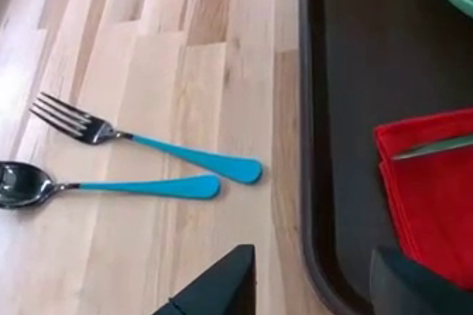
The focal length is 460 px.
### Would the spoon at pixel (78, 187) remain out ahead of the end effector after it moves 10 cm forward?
yes

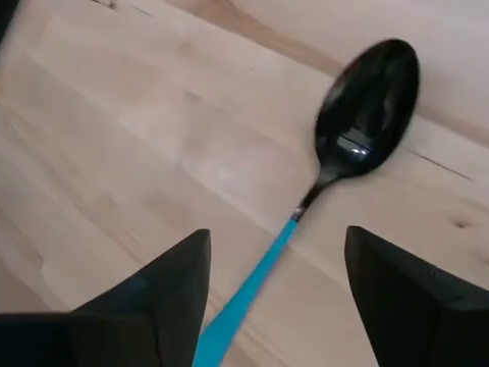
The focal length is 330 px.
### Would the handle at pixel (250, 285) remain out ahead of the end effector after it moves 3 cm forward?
yes

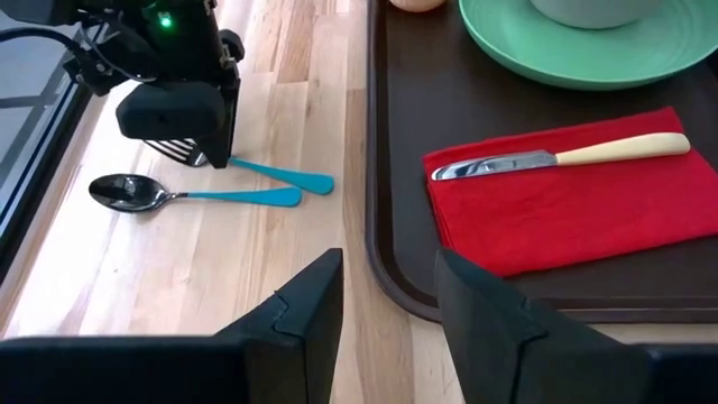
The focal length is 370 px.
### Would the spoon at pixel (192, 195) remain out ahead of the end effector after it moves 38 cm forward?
no

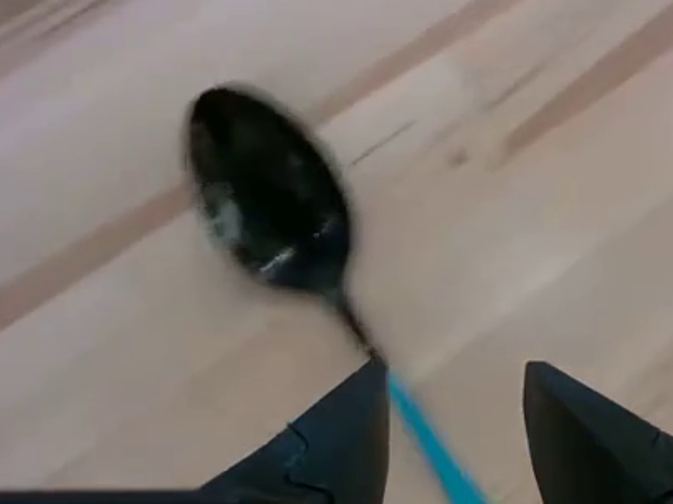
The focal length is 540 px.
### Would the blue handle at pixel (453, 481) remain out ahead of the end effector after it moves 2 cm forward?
yes

